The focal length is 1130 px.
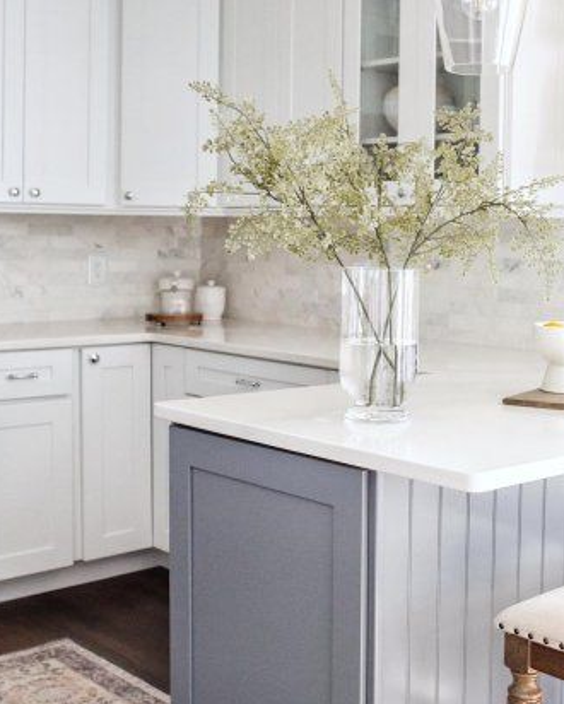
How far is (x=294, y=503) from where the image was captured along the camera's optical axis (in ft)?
6.80

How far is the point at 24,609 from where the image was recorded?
388 centimetres

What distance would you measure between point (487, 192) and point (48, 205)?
241 centimetres

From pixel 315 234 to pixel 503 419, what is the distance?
539mm

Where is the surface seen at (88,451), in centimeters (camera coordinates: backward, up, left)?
(-401, -34, 67)

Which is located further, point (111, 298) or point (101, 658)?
point (111, 298)

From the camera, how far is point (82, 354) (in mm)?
3965

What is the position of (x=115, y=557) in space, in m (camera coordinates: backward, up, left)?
(-4.22, -0.75, 0.60)

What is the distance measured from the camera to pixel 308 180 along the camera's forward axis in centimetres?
202

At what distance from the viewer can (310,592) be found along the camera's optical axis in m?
2.05

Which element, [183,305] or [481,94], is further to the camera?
[183,305]

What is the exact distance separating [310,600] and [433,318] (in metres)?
1.92

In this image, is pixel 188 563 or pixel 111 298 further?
pixel 111 298

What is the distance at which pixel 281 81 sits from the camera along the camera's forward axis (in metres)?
3.99

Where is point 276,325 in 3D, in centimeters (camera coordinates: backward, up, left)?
(-451, 11, 2)

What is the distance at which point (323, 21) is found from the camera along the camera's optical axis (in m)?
3.79

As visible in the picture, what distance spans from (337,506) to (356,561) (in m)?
0.10

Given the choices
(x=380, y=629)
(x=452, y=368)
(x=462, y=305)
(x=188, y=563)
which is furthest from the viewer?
(x=462, y=305)

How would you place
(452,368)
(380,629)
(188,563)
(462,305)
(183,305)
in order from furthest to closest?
(183,305) → (462,305) → (452,368) → (188,563) → (380,629)

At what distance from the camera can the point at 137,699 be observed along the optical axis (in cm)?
305

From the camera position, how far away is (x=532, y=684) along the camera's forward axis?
1.81 meters

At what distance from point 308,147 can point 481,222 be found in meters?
0.37

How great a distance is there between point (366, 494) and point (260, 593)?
1.25ft
